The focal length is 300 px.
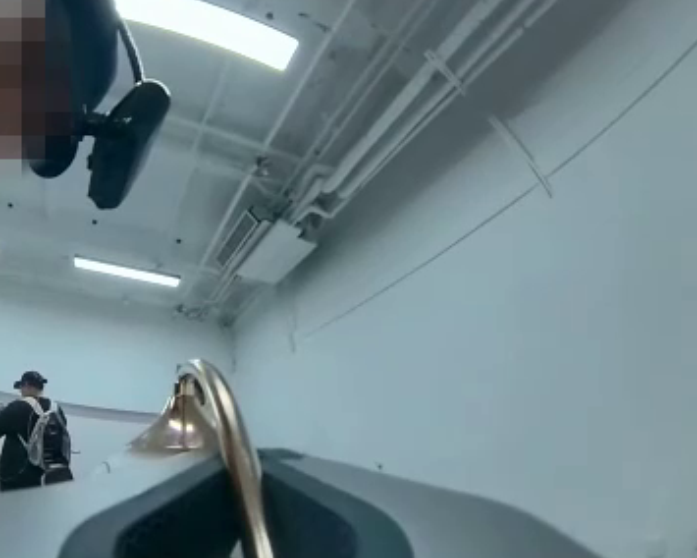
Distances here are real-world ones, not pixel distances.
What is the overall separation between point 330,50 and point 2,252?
14.029 feet

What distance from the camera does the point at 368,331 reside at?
2331 mm

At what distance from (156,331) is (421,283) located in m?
3.569

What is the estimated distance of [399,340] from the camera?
2089mm

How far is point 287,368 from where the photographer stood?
3047 mm

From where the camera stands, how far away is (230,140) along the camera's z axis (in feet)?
7.700

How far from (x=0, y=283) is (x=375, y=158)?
4.703m

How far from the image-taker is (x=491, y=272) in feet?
5.596

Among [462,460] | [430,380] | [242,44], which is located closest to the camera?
[242,44]

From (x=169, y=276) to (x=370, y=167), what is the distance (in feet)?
7.437

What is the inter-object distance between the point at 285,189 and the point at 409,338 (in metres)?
1.598

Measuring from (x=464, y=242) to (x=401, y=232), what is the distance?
1.755 feet

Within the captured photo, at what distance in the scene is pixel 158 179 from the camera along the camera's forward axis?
2.328m

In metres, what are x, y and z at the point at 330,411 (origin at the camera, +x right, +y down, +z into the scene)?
(-0.105, 1.122, 2.404)

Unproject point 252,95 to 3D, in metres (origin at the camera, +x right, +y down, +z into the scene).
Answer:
(-0.683, -1.517, 2.106)

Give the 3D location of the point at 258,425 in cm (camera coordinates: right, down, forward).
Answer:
(-101.8, 181.6, 324.7)

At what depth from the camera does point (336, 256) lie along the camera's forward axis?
2.852m

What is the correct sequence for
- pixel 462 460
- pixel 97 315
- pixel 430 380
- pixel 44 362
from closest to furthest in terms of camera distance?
pixel 462 460, pixel 430 380, pixel 44 362, pixel 97 315

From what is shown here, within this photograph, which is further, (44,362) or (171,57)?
(44,362)

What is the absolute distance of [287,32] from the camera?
1243 millimetres

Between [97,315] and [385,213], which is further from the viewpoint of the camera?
[97,315]

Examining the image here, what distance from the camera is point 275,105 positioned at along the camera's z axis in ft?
7.379
